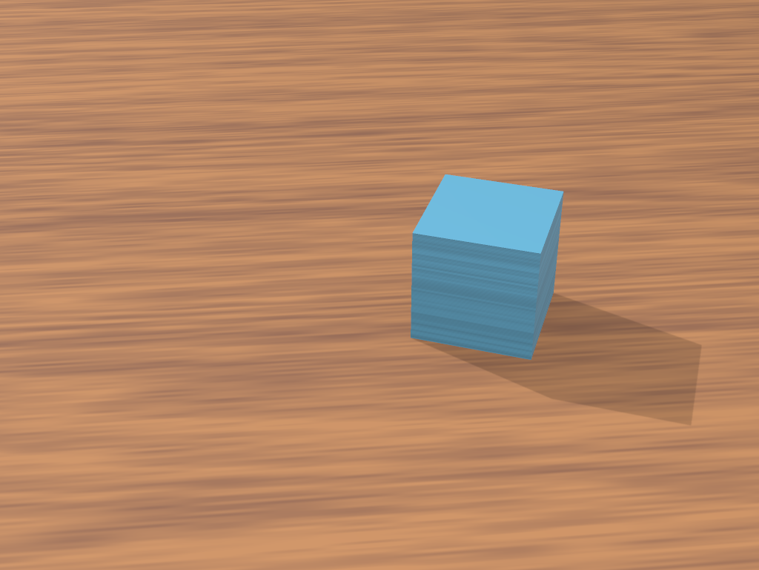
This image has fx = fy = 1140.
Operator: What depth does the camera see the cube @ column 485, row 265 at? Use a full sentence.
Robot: The range from the camera to the cube @ column 485, row 265 is 32.0 centimeters.
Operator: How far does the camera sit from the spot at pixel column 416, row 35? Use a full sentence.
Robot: The camera depth at the spot at pixel column 416, row 35 is 54.3 centimeters.
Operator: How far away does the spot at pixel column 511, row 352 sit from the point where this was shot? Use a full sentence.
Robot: The camera sees the spot at pixel column 511, row 352 at a depth of 33.3 centimeters.
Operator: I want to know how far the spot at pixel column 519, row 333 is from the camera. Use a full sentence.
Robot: In this image, the depth of the spot at pixel column 519, row 333 is roughly 32.9 centimeters.
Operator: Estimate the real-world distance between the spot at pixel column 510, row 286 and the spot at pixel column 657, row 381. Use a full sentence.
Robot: In the real scene, the spot at pixel column 510, row 286 and the spot at pixel column 657, row 381 are separated by 5.0 centimeters, point to point.
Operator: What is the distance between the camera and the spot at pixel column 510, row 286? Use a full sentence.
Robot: The spot at pixel column 510, row 286 is at a depth of 32.1 centimeters.
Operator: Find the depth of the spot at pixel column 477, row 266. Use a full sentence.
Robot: The distance between the lens and the spot at pixel column 477, row 266 is 32.1 centimeters.
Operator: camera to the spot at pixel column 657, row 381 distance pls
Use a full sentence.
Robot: The distance between the lens and the spot at pixel column 657, row 381 is 32.4 centimeters.
